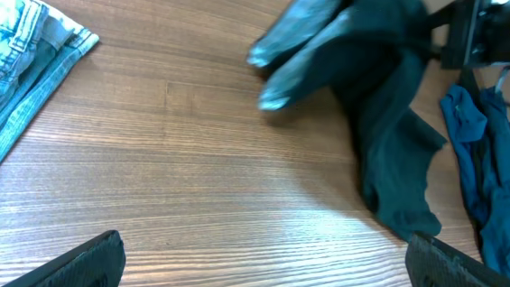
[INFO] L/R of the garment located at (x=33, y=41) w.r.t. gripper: Left
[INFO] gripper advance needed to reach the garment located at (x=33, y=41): 23 cm
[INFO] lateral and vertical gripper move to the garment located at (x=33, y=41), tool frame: Left by 23 cm, up by 3 cm
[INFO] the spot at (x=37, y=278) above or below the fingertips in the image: Below
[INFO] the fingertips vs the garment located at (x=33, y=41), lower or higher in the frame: Lower
